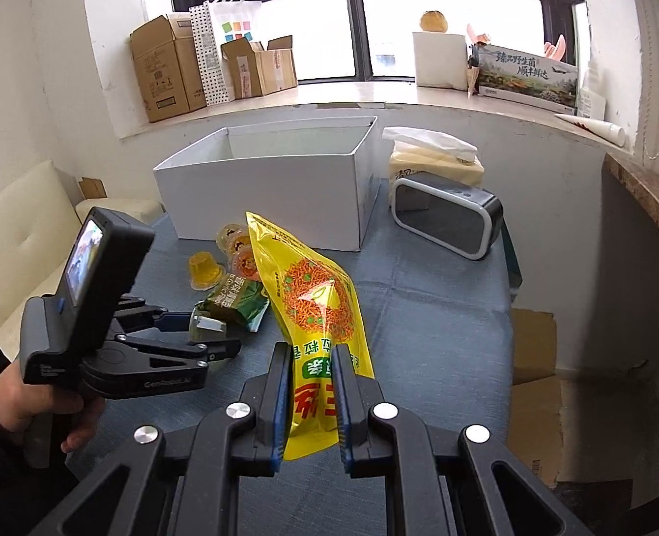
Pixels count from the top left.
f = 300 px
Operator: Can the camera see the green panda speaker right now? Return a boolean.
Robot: False
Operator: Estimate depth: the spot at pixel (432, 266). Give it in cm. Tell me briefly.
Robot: About 32.5 cm from the camera.
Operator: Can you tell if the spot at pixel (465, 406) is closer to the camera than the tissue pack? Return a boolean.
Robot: True
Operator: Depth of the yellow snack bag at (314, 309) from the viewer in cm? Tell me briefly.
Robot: It's roughly 12.1 cm from the lens.
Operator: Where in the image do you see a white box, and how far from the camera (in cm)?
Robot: (275, 181), 32.4 cm
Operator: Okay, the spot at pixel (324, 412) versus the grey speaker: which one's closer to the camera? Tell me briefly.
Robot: Looks like the spot at pixel (324, 412).
